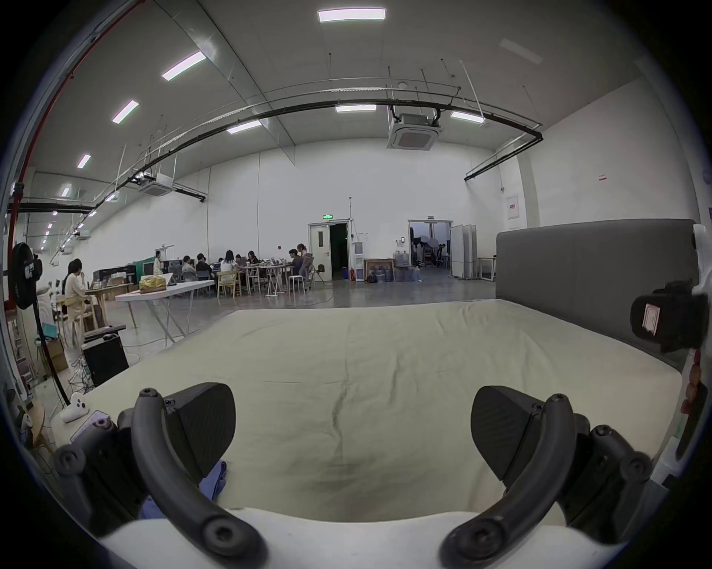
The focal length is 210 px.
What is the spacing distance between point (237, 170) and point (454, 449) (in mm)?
9514

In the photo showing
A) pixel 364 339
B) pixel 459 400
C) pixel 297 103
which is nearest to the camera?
pixel 459 400

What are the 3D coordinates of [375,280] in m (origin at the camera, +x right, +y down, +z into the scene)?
(0.623, -0.155, 6.784)

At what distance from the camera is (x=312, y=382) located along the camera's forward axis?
0.53 metres

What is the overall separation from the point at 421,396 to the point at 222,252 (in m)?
8.90

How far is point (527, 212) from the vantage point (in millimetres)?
5652

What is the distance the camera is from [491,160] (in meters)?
6.37

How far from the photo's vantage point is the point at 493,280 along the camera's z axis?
577.6 cm

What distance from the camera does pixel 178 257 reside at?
7204 mm

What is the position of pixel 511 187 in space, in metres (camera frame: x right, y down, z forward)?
(6.035, -3.831, 6.164)

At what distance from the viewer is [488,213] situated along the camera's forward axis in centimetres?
703.5

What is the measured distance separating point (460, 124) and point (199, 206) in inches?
415.01

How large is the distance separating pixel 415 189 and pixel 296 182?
14.241 feet

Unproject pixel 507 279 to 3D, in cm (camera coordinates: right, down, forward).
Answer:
(107.1, -4.2, 124.0)

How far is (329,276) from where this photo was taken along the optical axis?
742.1cm

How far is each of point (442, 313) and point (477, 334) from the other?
0.34 metres

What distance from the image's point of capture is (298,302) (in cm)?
422.7

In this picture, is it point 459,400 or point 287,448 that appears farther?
point 459,400

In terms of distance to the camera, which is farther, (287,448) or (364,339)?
(364,339)

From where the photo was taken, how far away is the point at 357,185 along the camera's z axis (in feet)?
22.94

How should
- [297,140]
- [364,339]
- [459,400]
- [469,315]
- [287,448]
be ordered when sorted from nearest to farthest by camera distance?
[287,448]
[459,400]
[364,339]
[469,315]
[297,140]

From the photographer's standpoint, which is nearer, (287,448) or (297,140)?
(287,448)

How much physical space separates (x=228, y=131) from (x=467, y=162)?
8.71m
